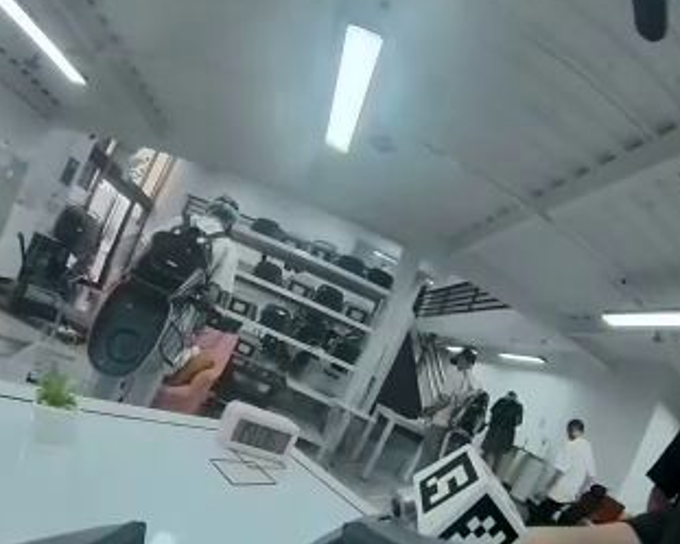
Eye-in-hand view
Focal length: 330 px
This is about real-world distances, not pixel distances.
The distance separating pixel <14, 350> and pixel <353, 241> is roughly 4.0 meters.
The distance between the lens and pixel <14, 350> is 1.8 meters.
Depth comparison of pixel <353, 241> and pixel <350, 385>: the farther is pixel <353, 241>.
Pixel <350, 385> and pixel <219, 129> are 3.1 meters apart.
The depth of pixel <399, 289> is 4.0 meters.
